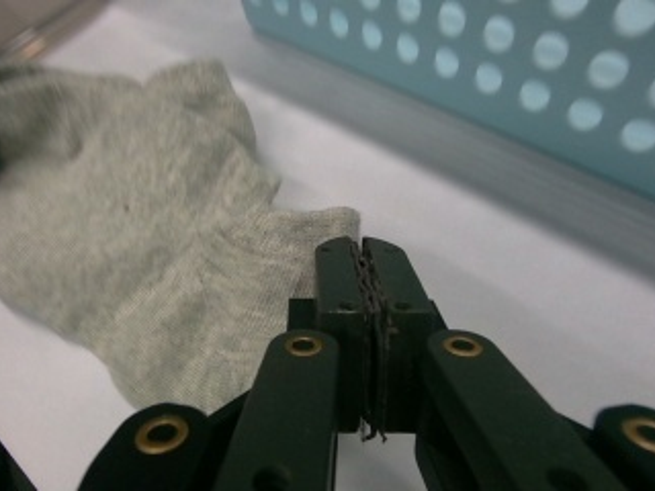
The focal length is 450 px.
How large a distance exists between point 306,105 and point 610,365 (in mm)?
133

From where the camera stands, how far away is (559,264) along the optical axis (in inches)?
5.11

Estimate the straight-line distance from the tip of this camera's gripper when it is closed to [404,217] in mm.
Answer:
40

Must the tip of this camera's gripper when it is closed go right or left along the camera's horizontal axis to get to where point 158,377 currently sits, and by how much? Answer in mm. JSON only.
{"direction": "left", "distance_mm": 48}

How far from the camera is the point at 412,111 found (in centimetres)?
16.6

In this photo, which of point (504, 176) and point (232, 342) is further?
point (504, 176)

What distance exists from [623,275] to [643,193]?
0.03m

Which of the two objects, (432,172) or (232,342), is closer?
(232,342)

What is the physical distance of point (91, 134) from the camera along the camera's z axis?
0.492 ft

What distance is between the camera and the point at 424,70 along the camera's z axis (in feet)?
0.51

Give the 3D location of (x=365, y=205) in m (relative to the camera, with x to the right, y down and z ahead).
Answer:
(0.012, -0.013, 0.148)

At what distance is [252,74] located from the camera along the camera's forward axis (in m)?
0.19

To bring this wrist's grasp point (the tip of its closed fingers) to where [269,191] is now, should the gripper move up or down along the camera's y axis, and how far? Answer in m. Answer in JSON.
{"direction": "up", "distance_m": 0.024}

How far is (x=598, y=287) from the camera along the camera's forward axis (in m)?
0.12

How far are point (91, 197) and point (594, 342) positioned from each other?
152 mm

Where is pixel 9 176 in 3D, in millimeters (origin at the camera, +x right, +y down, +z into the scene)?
(-110, -24, 150)

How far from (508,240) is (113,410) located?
0.12 meters

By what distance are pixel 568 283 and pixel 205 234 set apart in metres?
0.10

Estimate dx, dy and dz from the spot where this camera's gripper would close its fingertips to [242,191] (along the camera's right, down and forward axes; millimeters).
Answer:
(-32, -23, 25)

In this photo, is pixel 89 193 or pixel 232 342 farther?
pixel 89 193

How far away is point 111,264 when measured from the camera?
12.5 centimetres

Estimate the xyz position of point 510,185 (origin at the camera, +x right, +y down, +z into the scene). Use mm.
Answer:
(59, -20, 145)

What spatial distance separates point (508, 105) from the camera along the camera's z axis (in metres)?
0.14

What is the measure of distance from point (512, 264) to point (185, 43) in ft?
0.57

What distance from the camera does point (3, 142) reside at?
14.8 centimetres
